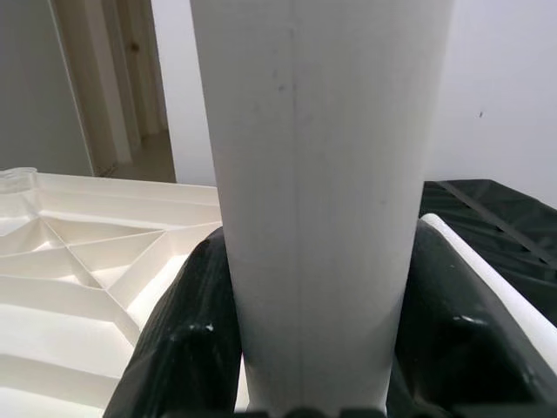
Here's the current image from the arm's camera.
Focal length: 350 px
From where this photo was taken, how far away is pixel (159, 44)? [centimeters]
I'd estimate 46.8 centimeters.
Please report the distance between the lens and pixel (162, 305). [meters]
That's 0.062 meters.
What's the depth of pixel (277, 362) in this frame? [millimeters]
Pixel (277, 362) sits about 68 millimeters away.
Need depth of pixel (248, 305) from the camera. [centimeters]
That's 6.4 centimeters.
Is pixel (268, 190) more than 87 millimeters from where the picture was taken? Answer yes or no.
no
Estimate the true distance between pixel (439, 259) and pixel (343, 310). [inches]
roughly 0.8 inches
